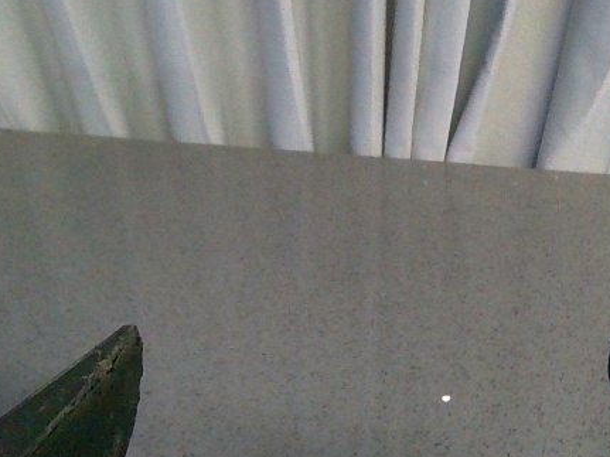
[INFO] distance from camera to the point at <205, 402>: 38.0cm.
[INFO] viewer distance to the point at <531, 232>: 52.6cm.
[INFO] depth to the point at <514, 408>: 36.0cm.
